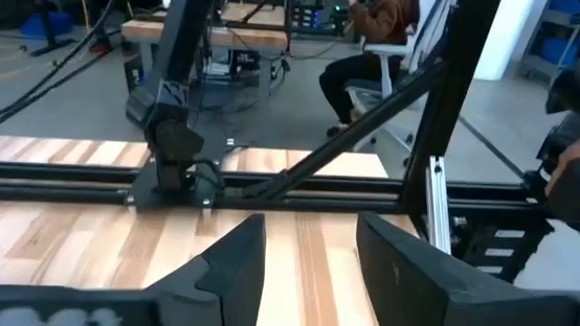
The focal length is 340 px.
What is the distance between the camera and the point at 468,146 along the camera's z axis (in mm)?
2449

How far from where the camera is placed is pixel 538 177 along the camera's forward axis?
570 millimetres

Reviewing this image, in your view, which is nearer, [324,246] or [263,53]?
[324,246]

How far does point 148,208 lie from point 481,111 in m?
3.250

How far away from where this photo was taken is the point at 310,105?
268.5 cm

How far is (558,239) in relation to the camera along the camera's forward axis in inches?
72.50

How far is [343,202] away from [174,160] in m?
0.257

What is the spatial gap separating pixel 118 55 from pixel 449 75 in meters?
3.915

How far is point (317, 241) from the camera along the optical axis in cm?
46.6

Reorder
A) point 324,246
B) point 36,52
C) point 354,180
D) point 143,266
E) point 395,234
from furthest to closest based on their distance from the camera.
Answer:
point 36,52 → point 354,180 → point 324,246 → point 143,266 → point 395,234

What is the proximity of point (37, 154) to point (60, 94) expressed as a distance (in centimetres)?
254.7

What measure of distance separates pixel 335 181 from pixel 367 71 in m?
1.658

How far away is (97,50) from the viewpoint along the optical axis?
11.894 feet

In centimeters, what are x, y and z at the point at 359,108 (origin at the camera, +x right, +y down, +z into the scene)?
(40.4, -31.9, 198.7)

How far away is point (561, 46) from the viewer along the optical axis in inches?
140.69

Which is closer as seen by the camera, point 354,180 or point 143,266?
point 143,266

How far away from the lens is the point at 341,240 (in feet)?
1.548

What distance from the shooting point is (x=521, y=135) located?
2674 mm

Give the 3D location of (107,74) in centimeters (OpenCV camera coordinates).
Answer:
(-169.5, -82.0, 310.7)

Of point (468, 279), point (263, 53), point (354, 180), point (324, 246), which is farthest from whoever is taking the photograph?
point (263, 53)

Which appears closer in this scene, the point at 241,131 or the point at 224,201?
the point at 224,201

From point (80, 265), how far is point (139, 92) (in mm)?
225

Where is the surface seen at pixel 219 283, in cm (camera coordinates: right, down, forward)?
(-1.3, 2.2, 6.1)
